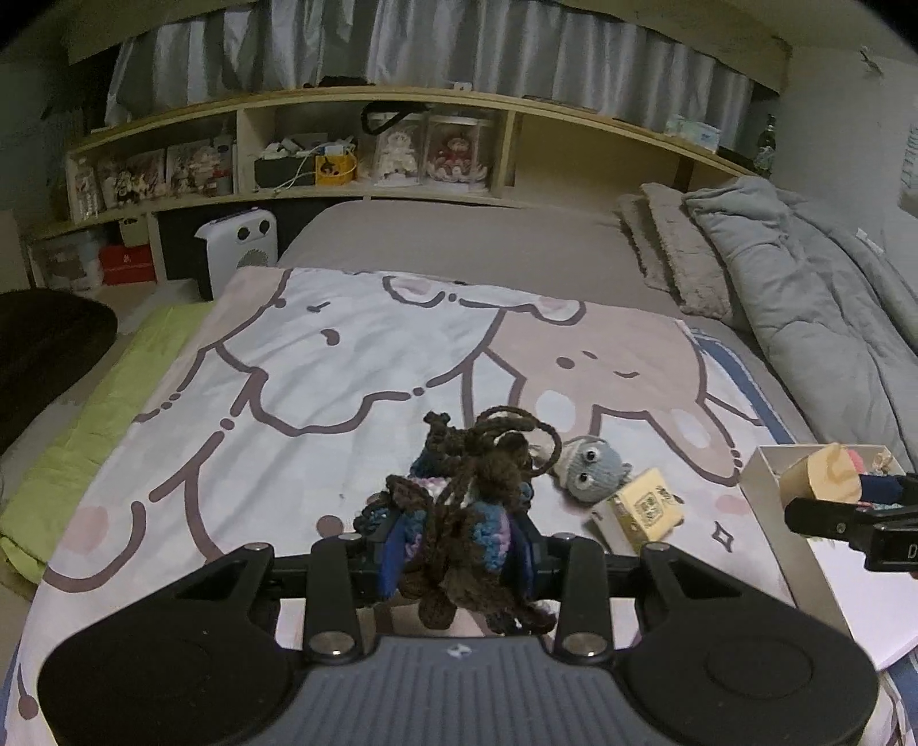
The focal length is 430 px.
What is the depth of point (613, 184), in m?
1.18
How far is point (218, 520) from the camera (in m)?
0.27
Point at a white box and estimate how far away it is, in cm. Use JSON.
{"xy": [775, 517], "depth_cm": 32.3}
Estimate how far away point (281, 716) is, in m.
0.04
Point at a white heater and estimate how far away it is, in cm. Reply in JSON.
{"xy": [241, 247], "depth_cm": 89.6}
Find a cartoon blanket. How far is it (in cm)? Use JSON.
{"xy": [322, 356], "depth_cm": 44.7}
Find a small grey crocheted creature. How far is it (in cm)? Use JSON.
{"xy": [591, 468], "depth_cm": 33.0}
